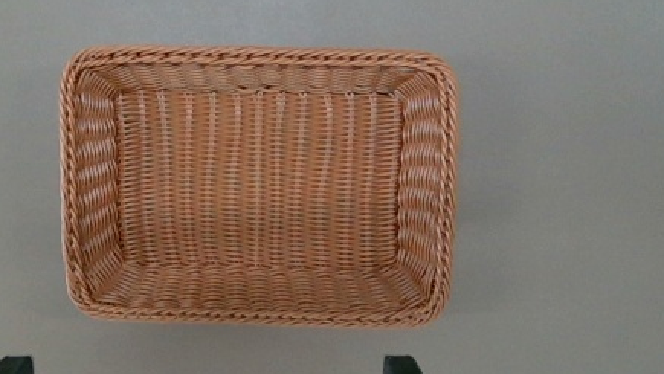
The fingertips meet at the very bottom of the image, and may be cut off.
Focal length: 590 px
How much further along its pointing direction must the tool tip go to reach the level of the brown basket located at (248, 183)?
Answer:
approximately 413 millimetres
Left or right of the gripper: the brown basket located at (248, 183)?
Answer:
right
